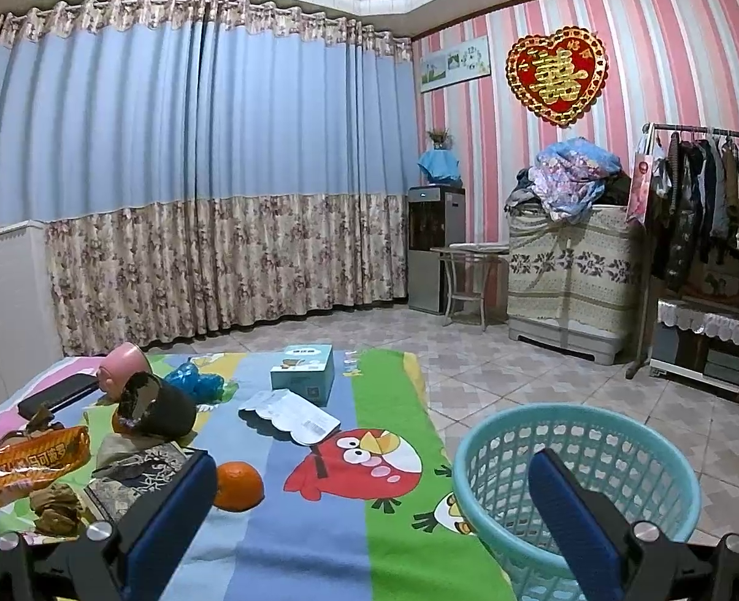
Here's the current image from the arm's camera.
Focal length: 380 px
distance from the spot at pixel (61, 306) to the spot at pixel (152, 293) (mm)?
Around 653 millimetres.
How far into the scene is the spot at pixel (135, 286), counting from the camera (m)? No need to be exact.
Around 2.13 metres.
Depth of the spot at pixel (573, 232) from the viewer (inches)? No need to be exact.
Around 73 inches.
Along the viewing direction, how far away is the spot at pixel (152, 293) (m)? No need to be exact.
Around 2.21 metres.
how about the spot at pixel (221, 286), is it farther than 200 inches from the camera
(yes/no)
No.
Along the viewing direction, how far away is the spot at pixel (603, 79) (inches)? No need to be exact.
Around 73 inches.
